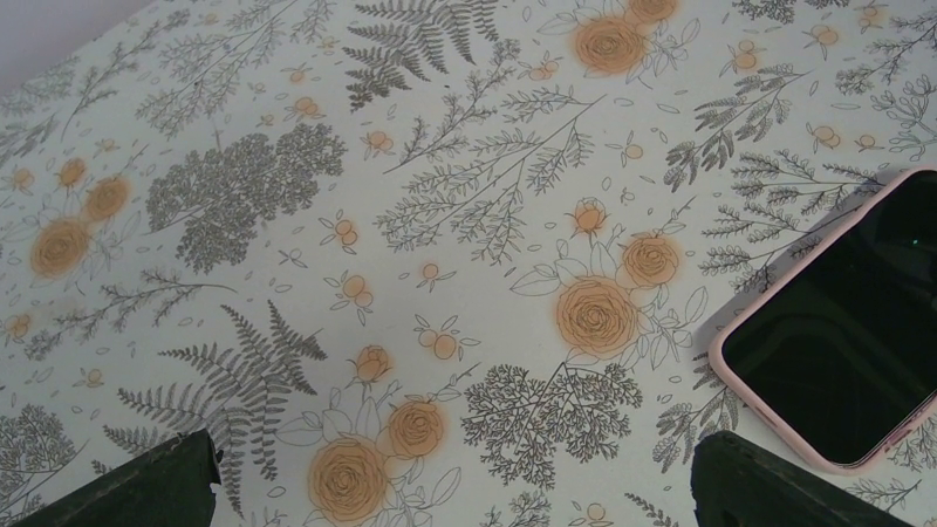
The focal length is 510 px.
[request] what sideways move puts the gripper in line with the phone case seen at <842, 469>?
1) right: 6.4 inches
2) left: 6.4 inches
[reply] 1)
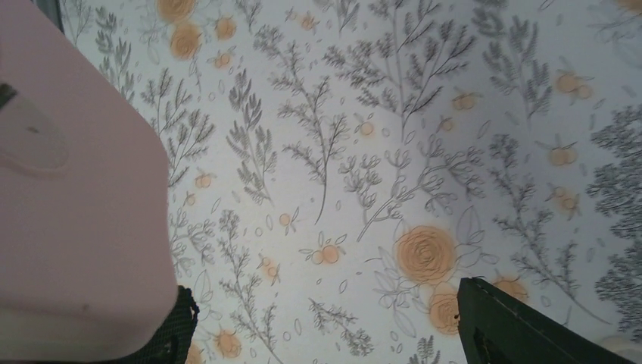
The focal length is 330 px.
[request] what sideways move puts the gripper in line with the pink case seen at <88, 280>?
1) right: 2.0 inches
2) left: 2.0 inches
[reply] 2)
